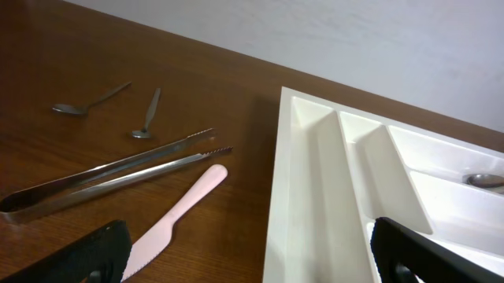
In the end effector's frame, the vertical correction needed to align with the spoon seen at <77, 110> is 3.4 cm down.
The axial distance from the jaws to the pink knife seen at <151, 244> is 9.0 cm.
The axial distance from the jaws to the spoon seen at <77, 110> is 23.8 cm.
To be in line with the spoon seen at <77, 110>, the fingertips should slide 22.5 cm left.
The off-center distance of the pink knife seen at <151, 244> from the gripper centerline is 8.8 cm left.
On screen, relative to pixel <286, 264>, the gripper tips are higher.
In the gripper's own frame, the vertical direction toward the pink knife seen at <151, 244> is down.
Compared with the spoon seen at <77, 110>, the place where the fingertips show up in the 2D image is lower.
